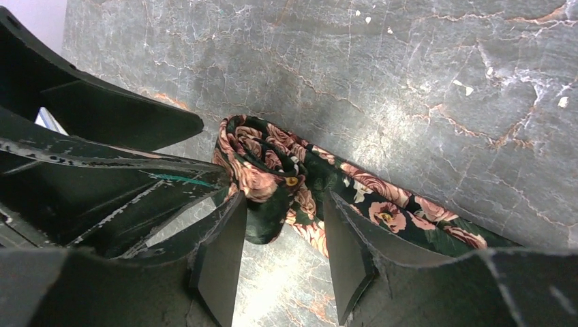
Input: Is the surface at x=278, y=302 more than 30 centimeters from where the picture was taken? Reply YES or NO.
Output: NO
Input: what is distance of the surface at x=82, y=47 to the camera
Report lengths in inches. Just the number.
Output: 14.4
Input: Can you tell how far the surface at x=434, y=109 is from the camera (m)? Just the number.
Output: 0.136
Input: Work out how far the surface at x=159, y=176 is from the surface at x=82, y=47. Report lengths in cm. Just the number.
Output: 33.4
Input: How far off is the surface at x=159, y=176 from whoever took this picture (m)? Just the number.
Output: 0.142
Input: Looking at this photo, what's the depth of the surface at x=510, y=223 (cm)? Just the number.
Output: 12.3
